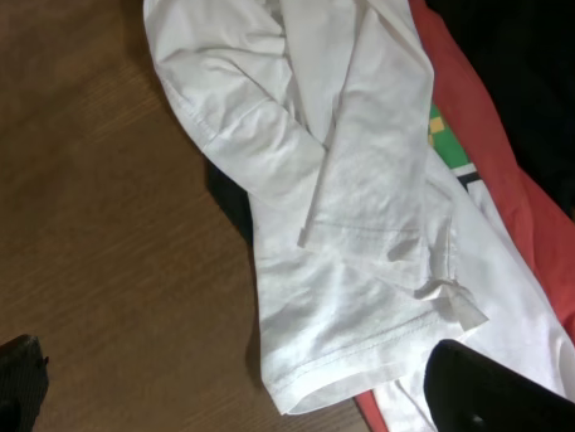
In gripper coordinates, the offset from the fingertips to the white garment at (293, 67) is 4 cm to the right, 4 cm up and 21 cm forward.
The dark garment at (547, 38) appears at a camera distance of 30 cm.
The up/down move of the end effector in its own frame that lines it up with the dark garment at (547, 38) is 6 cm up.
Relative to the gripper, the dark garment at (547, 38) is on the right.
